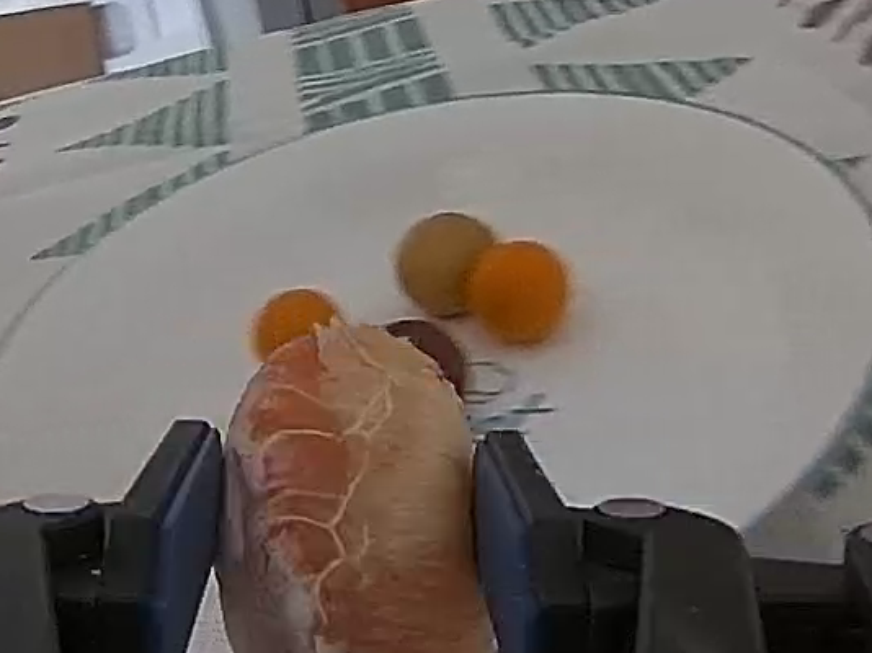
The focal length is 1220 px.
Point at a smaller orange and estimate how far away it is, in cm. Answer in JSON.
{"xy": [524, 288], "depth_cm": 28.5}
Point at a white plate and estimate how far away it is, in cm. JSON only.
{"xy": [724, 338], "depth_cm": 26.1}
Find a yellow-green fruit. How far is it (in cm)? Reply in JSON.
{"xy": [443, 250], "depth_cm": 30.4}
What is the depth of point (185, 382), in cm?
29.9
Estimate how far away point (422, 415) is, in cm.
12.9
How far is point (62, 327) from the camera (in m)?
0.297
